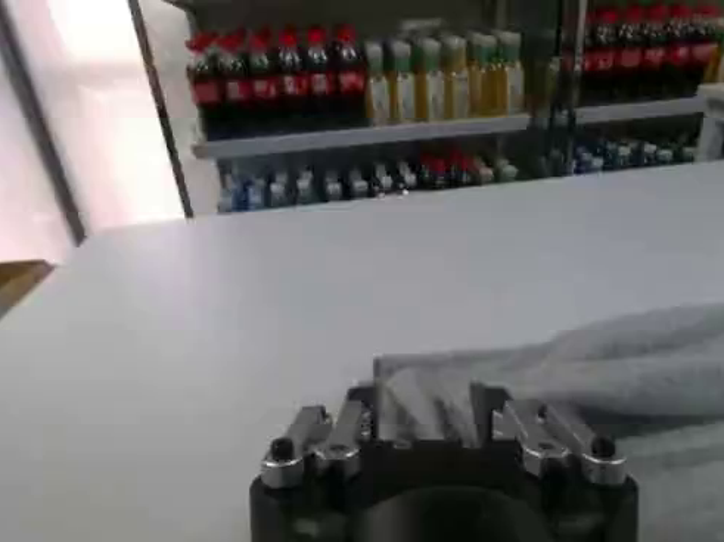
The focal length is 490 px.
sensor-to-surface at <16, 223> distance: 2.0m
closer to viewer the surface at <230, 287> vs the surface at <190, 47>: the surface at <230, 287>
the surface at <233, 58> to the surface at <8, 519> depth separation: 1.0m
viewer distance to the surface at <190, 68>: 1.2m
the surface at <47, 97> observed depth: 1.8m
